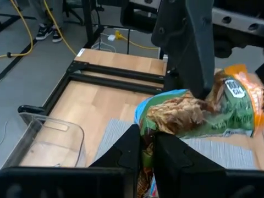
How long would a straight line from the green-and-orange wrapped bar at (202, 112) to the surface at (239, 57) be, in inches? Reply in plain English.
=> Straight-line distance, the green-and-orange wrapped bar at (202, 112) to the surface at (239, 57): 85.6 in.
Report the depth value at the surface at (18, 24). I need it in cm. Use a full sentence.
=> Measured from the camera, the surface at (18, 24) is 259.4 cm away.
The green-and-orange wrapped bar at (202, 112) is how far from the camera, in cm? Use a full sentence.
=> From the viewpoint of this photo, the green-and-orange wrapped bar at (202, 112) is 10.4 cm away.
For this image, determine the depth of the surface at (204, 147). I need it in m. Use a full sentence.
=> The estimated depth of the surface at (204, 147) from the camera is 0.453 m.
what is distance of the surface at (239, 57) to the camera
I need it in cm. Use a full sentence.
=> Relative to the camera, the surface at (239, 57) sits at a depth of 193.3 cm.
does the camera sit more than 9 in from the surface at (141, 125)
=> nope
